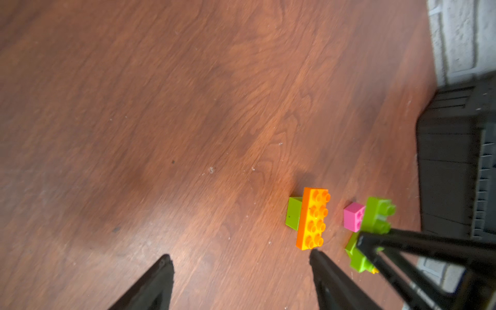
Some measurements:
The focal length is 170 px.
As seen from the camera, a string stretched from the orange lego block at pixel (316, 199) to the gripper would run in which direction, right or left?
left
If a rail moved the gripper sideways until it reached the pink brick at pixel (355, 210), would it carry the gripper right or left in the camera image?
right
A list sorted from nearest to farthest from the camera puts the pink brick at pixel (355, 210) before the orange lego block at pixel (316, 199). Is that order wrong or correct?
wrong
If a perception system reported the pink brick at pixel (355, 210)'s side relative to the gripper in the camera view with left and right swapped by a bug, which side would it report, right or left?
left
